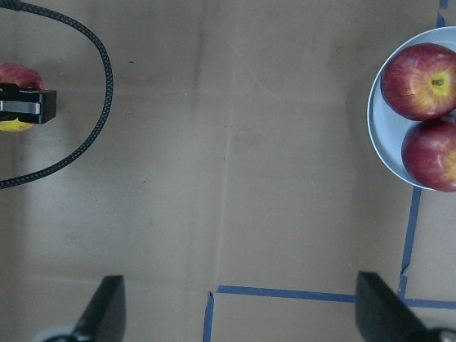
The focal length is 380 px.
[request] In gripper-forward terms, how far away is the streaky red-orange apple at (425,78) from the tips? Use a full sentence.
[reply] Looking down the gripper's axis, the fingertips are behind the streaky red-orange apple at (425,78) by 21.9 cm.
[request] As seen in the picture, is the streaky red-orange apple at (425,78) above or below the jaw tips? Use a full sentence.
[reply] The streaky red-orange apple at (425,78) appears above the jaw tips in the picture.
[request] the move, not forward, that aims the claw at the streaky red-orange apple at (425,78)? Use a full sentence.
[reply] For the TCP to aim directly at the streaky red-orange apple at (425,78), the required in-plane correction is 19.4 cm right and 10.2 cm up.
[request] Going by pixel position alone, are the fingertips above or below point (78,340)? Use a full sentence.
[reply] The fingertips appear above point (78,340) in the shot.
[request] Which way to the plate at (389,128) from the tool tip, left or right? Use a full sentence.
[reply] In this image, the plate at (389,128) sits on the gripper's right.
